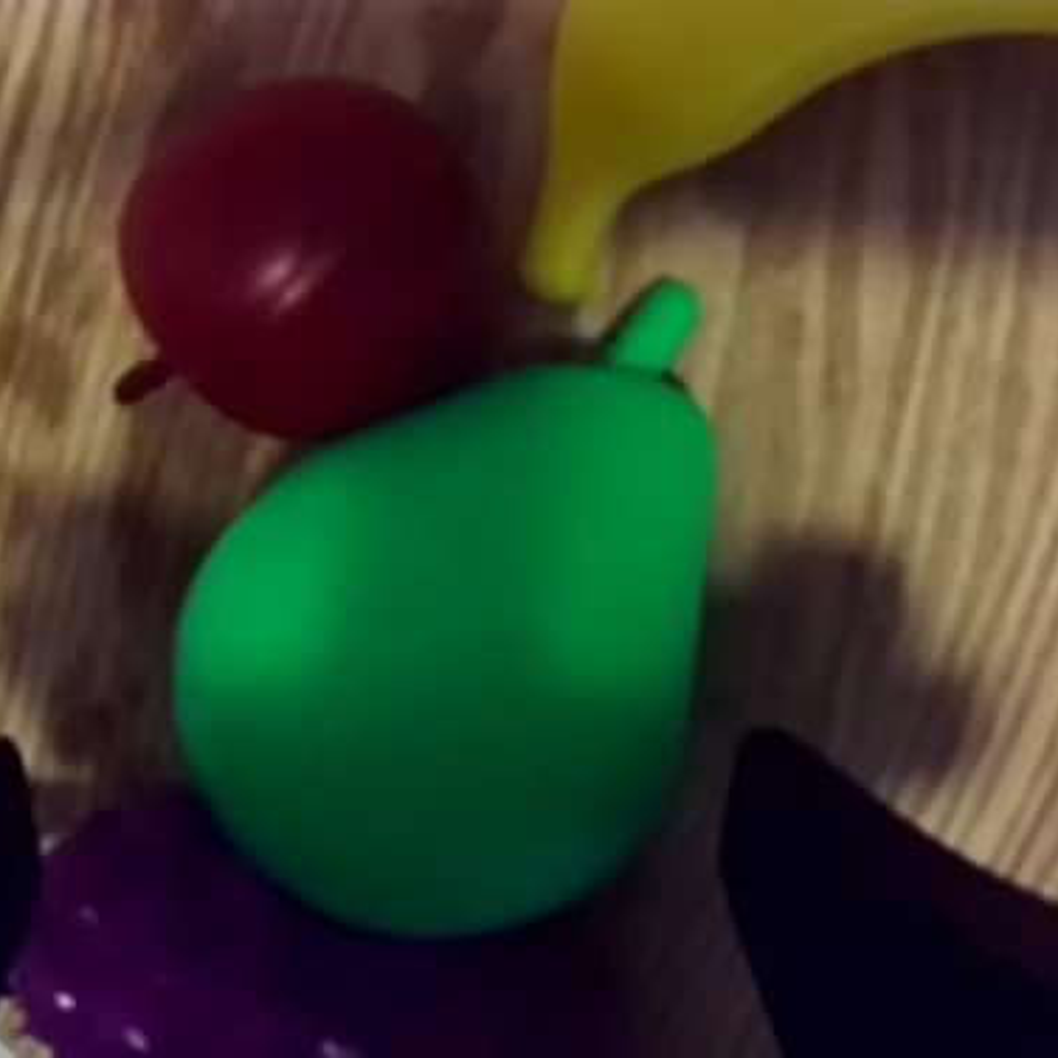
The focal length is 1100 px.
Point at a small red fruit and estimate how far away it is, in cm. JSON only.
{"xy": [288, 249], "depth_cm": 12.5}
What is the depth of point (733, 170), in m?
0.153
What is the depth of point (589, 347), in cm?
16.1
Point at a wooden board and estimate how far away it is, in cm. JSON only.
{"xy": [1022, 507], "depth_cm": 15.0}
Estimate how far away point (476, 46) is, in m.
0.156
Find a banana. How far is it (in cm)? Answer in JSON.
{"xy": [800, 88], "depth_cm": 12.9}
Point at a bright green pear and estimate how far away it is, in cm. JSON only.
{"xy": [445, 662], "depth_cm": 12.4}
